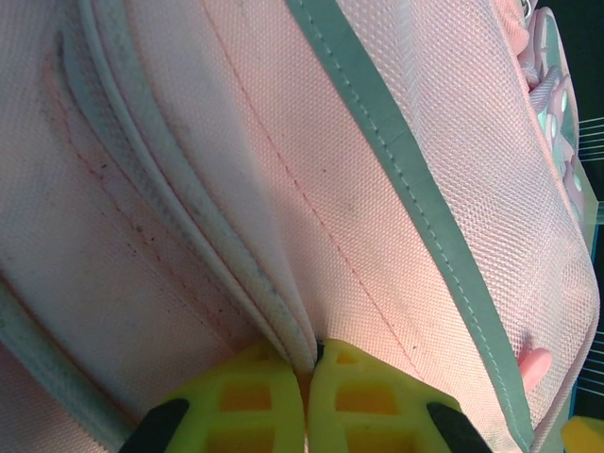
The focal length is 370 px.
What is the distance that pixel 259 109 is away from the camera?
0.079 meters

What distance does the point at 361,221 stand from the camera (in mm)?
93

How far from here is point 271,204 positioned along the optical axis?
0.272ft

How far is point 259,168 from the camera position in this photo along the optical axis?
80mm

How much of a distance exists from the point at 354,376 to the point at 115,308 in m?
0.052

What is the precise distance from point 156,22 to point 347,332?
0.081 metres

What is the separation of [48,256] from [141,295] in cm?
1.9

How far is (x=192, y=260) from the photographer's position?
0.077m

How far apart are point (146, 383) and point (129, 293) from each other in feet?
0.068

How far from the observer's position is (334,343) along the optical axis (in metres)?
0.086

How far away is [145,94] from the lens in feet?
0.216

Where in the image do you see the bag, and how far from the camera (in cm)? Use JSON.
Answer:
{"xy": [218, 160], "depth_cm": 7.3}

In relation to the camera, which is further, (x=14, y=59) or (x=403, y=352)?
(x=403, y=352)

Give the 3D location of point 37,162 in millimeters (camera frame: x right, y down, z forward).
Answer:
(-49, -12, 68)

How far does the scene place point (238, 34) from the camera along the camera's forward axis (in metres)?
0.074

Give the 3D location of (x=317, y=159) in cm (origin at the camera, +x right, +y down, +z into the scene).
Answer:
(0.4, -1.6, 8.5)
